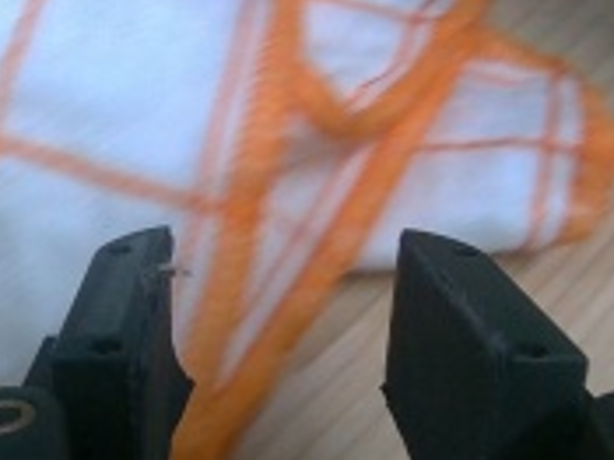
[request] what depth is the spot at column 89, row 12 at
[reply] 5.0 inches
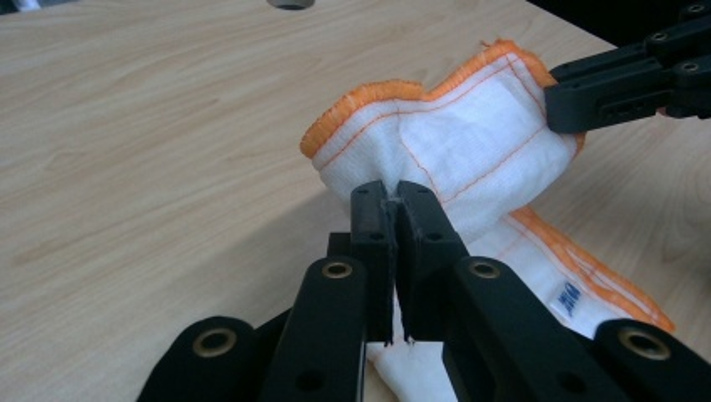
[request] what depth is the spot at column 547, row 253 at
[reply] 8.3 inches
